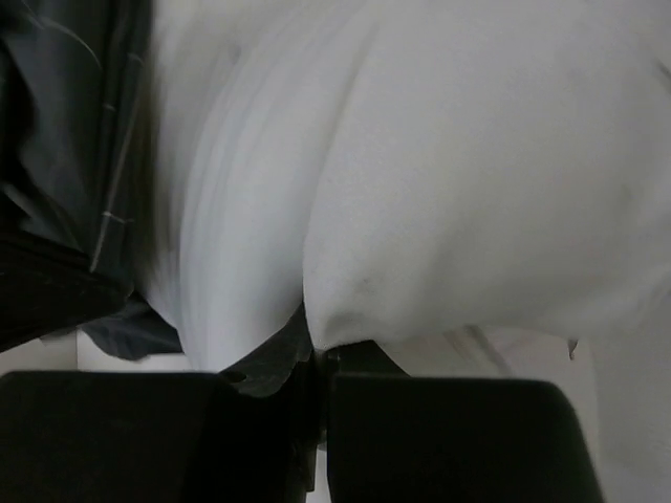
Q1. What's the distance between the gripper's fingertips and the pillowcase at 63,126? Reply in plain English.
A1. Measured from the fingertips, the pillowcase at 63,126 is 144 millimetres away.

